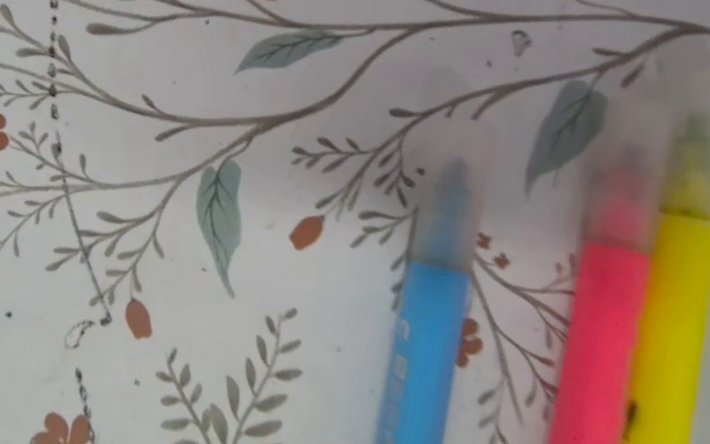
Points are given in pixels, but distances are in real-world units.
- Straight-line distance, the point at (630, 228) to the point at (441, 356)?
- Straight line: 5.6 cm.
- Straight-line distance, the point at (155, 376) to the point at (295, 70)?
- Straight line: 8.6 cm.
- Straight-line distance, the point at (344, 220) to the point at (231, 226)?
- Straight line: 3.0 cm.
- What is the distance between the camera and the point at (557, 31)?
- I'd say 17.7 cm.
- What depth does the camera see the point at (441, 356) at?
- Looks like 16.4 cm.
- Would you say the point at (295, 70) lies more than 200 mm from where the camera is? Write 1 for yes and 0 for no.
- 0
